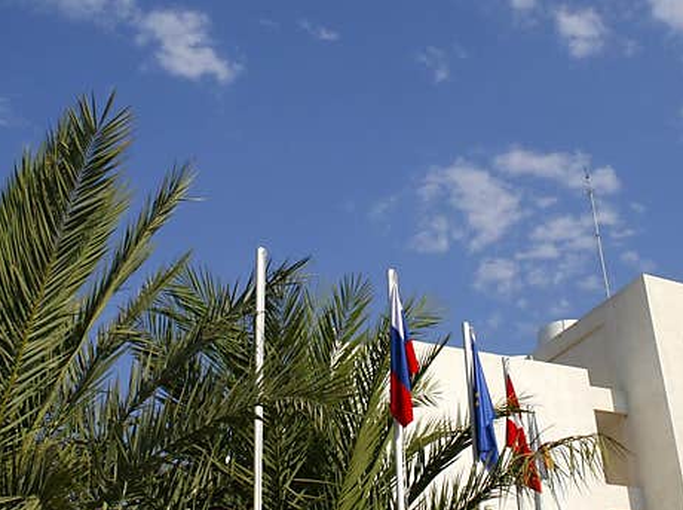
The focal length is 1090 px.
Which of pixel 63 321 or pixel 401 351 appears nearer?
pixel 63 321

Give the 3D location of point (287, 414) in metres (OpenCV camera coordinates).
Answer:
(-0.45, 1.33, 9.19)

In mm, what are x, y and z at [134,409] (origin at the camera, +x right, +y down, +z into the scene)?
(-1496, 1115, 7918)

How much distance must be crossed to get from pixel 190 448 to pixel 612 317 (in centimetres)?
1818

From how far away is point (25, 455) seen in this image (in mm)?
6746

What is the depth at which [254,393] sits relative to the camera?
7.77 meters

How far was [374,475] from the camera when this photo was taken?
10.00 metres

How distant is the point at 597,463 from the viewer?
21.5 m

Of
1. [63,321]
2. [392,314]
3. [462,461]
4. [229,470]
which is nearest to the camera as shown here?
[63,321]

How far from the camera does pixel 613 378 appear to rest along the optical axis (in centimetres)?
2453

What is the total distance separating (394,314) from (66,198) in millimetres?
4116

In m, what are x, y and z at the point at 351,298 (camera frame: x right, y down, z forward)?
(0.09, 0.42, 10.62)

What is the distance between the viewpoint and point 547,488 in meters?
21.1

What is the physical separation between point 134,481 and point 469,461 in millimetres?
13278

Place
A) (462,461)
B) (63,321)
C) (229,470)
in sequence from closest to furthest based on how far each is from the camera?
(63,321)
(229,470)
(462,461)

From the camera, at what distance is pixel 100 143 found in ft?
24.7

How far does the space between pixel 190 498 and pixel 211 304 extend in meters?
1.75

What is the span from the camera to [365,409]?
10.2m

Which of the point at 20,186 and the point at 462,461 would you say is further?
the point at 462,461

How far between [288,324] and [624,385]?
15820 mm

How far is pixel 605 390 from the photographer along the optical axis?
23768mm

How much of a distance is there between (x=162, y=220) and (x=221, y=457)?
233 cm

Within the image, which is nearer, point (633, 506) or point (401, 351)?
point (401, 351)
